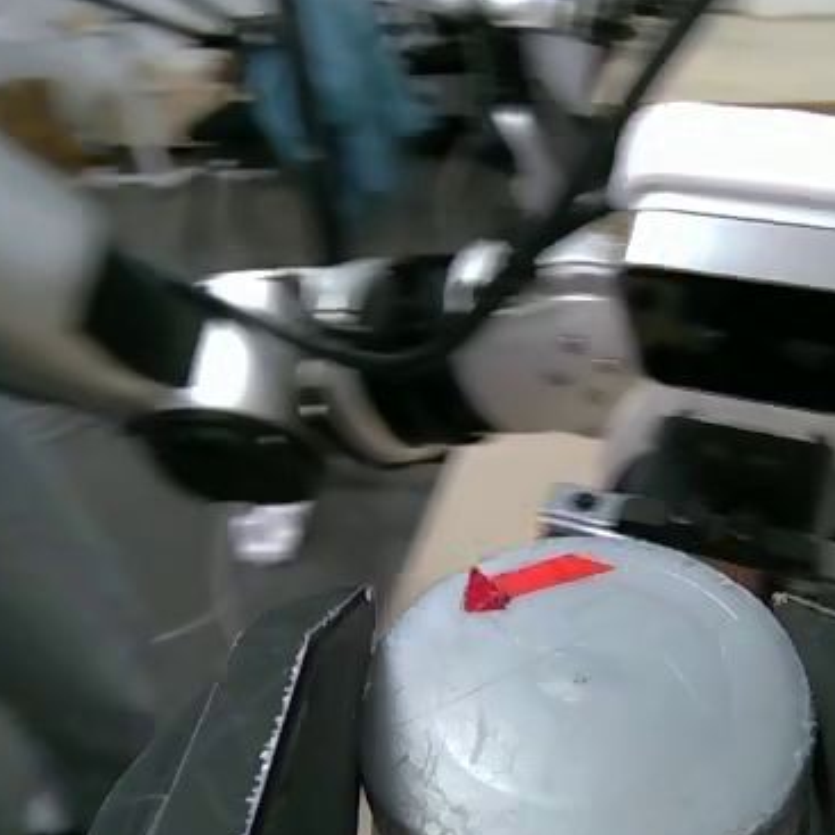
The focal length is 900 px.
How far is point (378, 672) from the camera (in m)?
0.091
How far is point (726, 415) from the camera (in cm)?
18.0
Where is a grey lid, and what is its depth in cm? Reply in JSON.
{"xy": [588, 754], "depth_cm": 8.0}
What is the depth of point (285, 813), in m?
0.065
